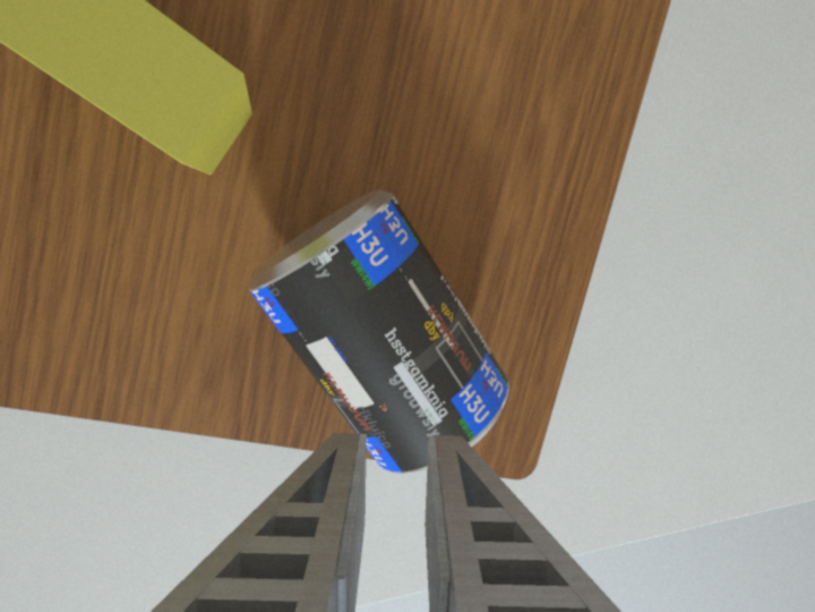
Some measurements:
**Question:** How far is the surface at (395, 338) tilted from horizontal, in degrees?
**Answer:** approximately 4 degrees

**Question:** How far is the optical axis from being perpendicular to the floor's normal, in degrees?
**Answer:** approximately 73 degrees

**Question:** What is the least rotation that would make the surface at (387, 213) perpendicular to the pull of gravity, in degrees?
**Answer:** approximately 49 degrees

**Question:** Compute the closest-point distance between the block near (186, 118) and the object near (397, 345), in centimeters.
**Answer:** approximately 5 cm

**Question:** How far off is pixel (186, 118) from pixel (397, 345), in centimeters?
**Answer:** approximately 11 cm

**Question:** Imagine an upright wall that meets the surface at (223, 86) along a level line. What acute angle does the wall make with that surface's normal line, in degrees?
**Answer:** approximately 0 degrees

